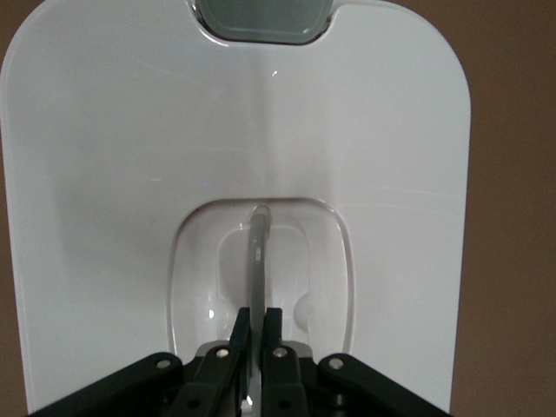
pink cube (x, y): Not in frame
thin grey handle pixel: (258, 261)
